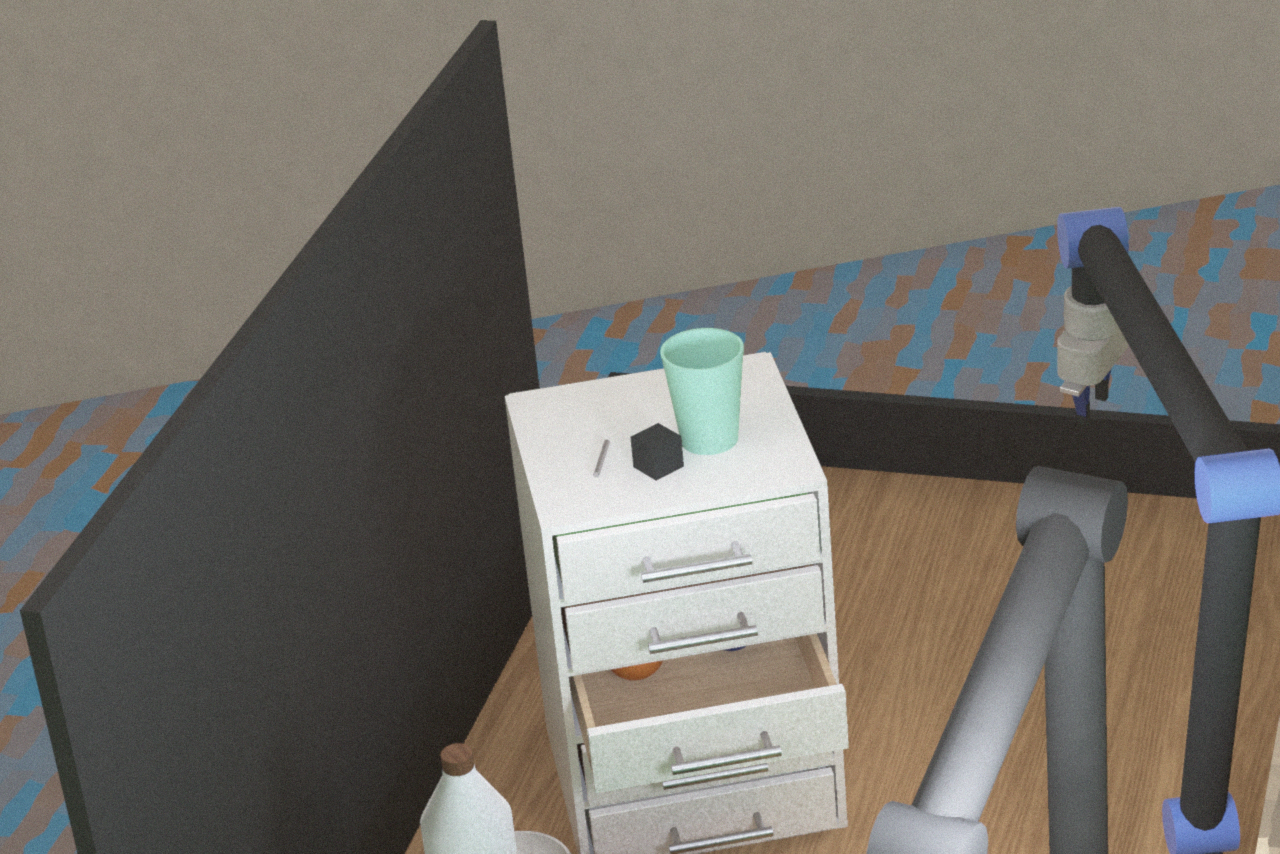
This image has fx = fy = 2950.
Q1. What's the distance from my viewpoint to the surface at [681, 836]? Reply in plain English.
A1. The surface at [681, 836] is at a depth of 308 cm.

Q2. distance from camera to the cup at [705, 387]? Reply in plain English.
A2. Measured from the camera, the cup at [705, 387] is 290 cm away.

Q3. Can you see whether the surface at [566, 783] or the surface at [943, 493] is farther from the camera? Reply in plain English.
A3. Of the two, the surface at [566, 783] and the surface at [943, 493], the farther is the surface at [943, 493].

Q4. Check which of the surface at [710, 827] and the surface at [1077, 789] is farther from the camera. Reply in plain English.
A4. Of the surface at [710, 827] and the surface at [1077, 789], the one with the larger depth is the surface at [710, 827].

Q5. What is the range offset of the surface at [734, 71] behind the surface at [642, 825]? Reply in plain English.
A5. From the camera, the surface at [734, 71] is more distant than the surface at [642, 825] by 271 cm.

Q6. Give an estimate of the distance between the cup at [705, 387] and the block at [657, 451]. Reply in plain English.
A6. In the real scene, the cup at [705, 387] and the block at [657, 451] are separated by 8 cm, point to point.

